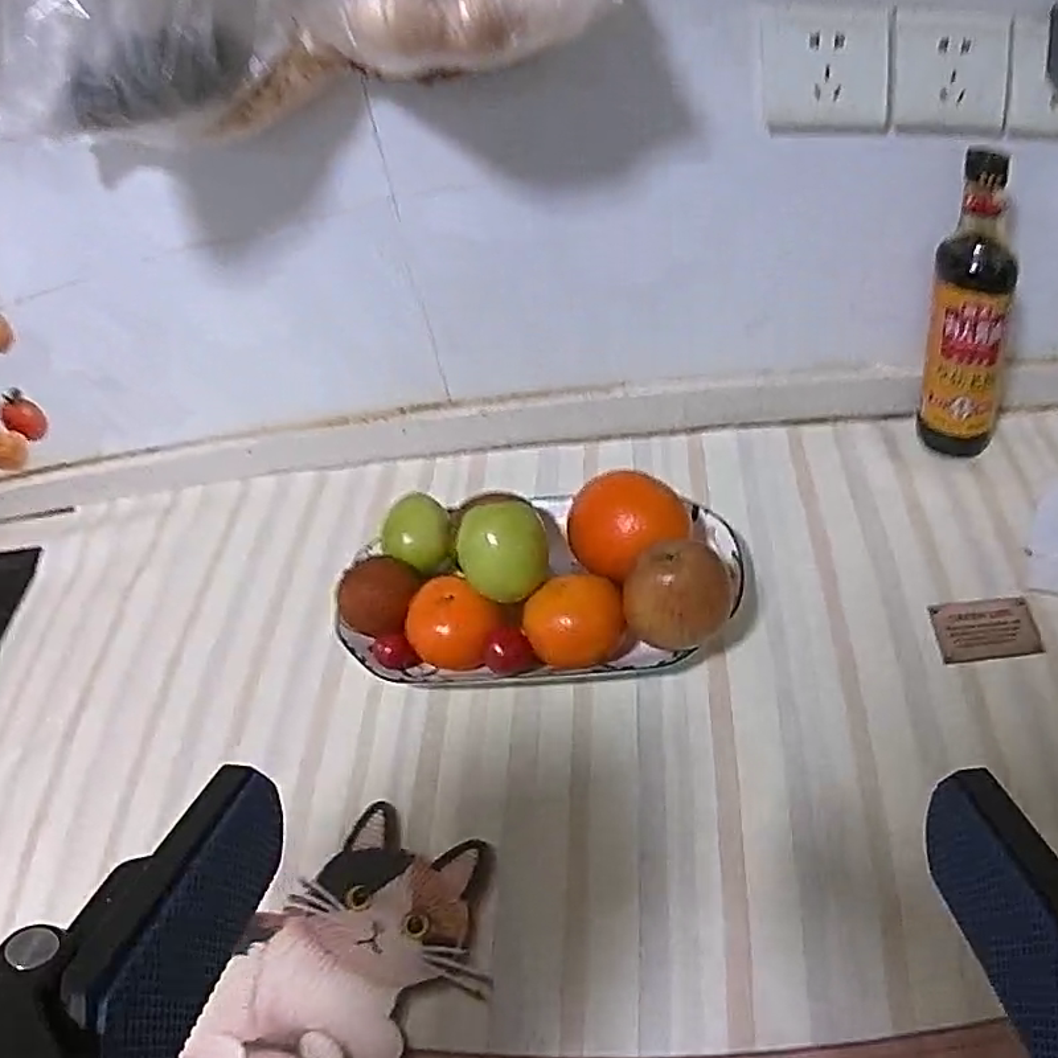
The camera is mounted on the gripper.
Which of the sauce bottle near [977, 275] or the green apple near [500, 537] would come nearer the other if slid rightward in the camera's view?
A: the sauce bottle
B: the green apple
B
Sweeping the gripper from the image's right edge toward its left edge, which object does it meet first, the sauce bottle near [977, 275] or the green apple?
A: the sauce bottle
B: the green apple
A
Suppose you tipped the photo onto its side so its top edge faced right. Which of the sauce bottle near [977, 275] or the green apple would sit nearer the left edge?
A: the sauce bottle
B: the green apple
B
